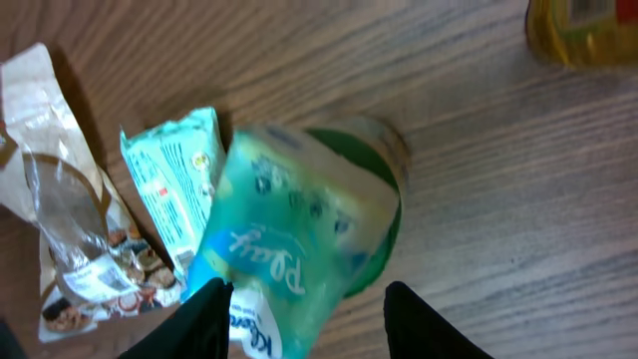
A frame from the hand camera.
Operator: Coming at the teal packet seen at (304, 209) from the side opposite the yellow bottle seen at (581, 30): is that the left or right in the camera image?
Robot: left
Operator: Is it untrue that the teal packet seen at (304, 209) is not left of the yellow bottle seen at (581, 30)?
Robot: yes
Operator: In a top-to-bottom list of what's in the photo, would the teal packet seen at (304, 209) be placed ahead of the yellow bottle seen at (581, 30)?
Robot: no
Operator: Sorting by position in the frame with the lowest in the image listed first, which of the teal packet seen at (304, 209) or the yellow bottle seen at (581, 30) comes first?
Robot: the teal packet
